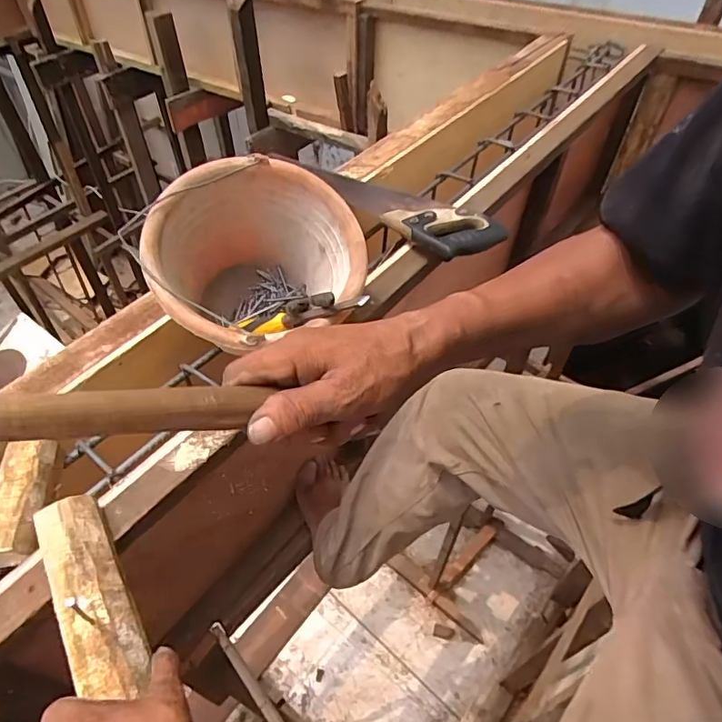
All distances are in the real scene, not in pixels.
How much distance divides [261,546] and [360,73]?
161.7cm

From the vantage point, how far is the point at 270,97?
2023 millimetres

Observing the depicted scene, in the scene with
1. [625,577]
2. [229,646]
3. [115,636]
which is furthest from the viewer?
[229,646]

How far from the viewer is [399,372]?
321 mm

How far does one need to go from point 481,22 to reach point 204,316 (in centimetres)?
156.7

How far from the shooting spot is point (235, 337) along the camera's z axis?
535 millimetres

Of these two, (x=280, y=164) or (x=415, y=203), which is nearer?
(x=280, y=164)

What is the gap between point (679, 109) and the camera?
1.333 meters

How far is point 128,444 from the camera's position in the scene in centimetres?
63.4

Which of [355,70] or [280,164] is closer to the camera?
[280,164]

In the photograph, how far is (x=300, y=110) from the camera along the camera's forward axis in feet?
6.696

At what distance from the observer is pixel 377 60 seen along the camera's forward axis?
160.9 centimetres

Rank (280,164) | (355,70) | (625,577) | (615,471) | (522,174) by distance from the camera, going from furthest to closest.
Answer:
(355,70) → (522,174) → (280,164) → (615,471) → (625,577)

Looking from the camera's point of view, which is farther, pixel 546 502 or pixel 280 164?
pixel 280 164

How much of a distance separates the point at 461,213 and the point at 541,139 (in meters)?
0.323

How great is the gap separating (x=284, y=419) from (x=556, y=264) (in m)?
0.243

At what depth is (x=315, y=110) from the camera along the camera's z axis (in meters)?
2.094

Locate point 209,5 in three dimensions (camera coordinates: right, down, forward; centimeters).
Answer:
(-60.9, -141.8, 201.1)

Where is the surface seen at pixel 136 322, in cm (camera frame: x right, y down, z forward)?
(-31.1, -5.4, 67.8)

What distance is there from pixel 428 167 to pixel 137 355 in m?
0.671

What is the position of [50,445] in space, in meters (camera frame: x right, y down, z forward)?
(-0.365, 0.099, 0.563)

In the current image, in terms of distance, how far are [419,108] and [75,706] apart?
1.835 m

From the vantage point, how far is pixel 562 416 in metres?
0.581
